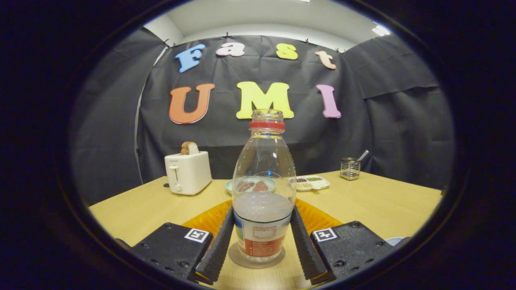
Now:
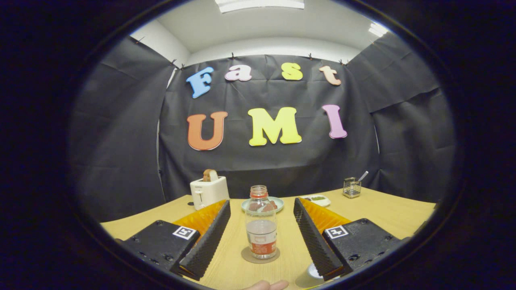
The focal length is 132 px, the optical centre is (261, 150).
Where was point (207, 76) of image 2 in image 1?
[198, 52]
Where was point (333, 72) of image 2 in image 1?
[329, 57]
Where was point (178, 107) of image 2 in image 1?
[163, 82]
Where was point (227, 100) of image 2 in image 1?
[216, 73]
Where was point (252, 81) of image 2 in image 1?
[244, 56]
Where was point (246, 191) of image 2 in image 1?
[230, 168]
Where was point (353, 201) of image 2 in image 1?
[353, 184]
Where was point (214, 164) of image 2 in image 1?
[196, 139]
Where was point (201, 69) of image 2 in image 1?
[192, 46]
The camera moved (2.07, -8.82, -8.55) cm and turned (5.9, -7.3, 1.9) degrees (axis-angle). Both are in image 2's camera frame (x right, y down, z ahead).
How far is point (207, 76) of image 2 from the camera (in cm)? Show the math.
Same point in image 1: (198, 52)
Lens distortion: too large to triangulate
Depth by eye: about 90.2 cm
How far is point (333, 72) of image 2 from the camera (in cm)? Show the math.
Same point in image 1: (329, 57)
Lens distortion: too large to triangulate
Depth by eye: about 91.7 cm
